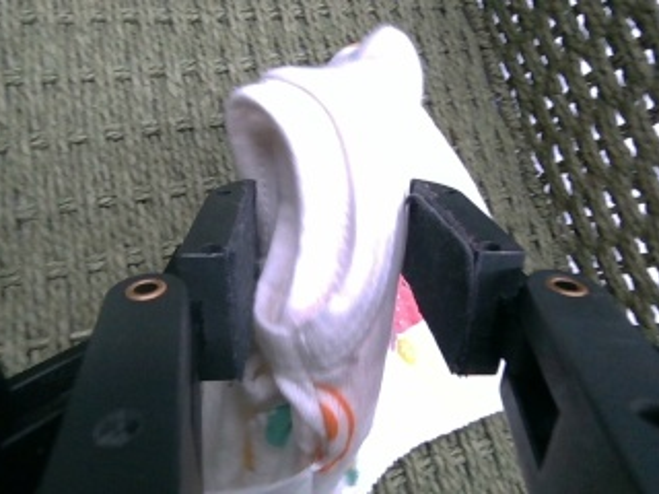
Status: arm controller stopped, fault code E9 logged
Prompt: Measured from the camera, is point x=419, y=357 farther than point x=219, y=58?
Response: no

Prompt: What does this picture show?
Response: A gripper's two black fingers around a folded white cloth with a colourful print, over a woven surface.

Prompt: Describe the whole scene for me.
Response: Two dark gripper fingers are on either side of a bunched-up white cloth with colourful printed patches. The cloth lies on a woven grey-green surface. At the upper right there is a coarser weave with bright gaps showing through.

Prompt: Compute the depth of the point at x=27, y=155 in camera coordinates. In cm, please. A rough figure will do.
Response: 15 cm

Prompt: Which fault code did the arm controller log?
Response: E9

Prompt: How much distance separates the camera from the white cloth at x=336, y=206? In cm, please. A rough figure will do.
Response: 10 cm

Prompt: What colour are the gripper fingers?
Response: Black or dark grey

